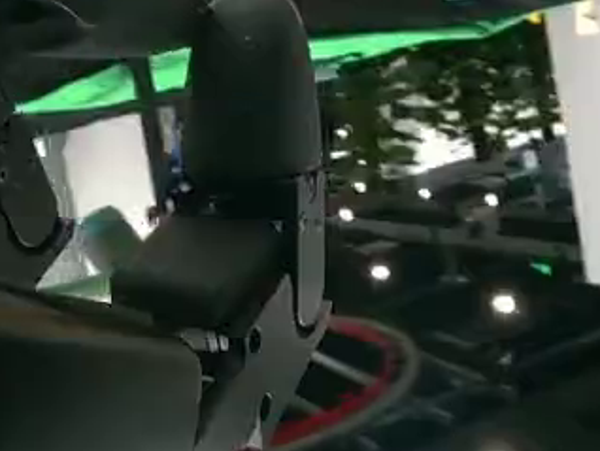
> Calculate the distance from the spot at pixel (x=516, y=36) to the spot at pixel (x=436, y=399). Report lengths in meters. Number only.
2.00
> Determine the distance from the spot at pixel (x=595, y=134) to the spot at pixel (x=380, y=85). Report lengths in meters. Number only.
1.91
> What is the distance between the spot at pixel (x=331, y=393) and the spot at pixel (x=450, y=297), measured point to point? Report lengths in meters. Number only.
0.92
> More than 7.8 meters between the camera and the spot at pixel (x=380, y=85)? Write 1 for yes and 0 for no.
0
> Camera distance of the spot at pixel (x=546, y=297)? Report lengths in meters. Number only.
4.33
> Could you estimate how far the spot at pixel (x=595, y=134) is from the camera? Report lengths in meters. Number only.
2.69
